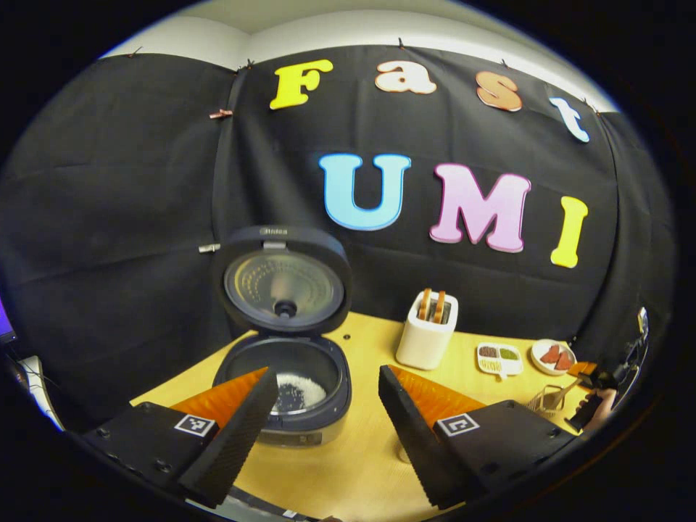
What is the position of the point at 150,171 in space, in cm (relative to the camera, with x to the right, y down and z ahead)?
(-72.8, -39.2, 56.8)

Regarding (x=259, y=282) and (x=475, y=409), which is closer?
(x=475, y=409)

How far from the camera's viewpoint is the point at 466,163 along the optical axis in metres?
0.64

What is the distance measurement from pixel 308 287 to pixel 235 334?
0.93 m

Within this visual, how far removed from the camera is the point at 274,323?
0.42 metres

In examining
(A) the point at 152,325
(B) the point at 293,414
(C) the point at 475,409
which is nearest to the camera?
(C) the point at 475,409

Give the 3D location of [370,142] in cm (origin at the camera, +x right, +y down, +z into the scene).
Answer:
(8.9, -49.2, 74.8)

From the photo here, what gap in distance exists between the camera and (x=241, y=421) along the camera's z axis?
2.76 inches

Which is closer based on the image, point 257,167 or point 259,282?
point 259,282

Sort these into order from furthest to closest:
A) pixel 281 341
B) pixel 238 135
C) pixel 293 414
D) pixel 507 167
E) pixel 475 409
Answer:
pixel 238 135 > pixel 507 167 > pixel 281 341 > pixel 293 414 > pixel 475 409

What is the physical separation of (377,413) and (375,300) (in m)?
0.51

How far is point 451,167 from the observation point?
674mm

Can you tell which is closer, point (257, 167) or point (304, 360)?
point (304, 360)

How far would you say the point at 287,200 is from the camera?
0.89 m

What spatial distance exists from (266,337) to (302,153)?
0.80m

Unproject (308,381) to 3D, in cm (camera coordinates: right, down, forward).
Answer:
(-7.9, 29.0, 42.5)

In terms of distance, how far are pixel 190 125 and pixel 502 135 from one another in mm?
1217

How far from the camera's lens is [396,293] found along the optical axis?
0.83m

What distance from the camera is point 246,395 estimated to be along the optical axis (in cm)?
9.5

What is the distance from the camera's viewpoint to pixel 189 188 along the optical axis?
0.77 metres

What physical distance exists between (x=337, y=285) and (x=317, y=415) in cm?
23.5

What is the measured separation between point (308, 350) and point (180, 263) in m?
0.75

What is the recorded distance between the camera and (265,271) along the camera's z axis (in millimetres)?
353
